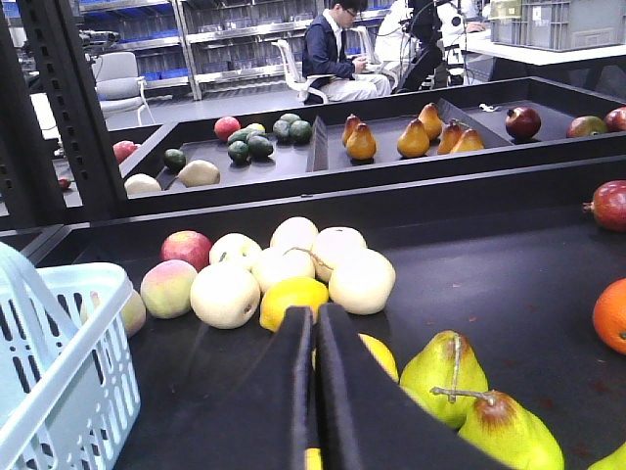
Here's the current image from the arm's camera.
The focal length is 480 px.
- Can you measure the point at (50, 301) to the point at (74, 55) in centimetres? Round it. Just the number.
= 56
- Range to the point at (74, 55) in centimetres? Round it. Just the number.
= 77
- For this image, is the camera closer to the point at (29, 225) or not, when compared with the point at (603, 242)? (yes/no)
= No
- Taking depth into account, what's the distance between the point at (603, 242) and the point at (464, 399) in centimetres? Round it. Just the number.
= 44
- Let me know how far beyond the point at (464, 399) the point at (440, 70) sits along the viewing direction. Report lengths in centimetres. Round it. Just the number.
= 201
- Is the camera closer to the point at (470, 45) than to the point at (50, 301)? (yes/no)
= No
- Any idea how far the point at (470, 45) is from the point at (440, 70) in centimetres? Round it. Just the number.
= 38
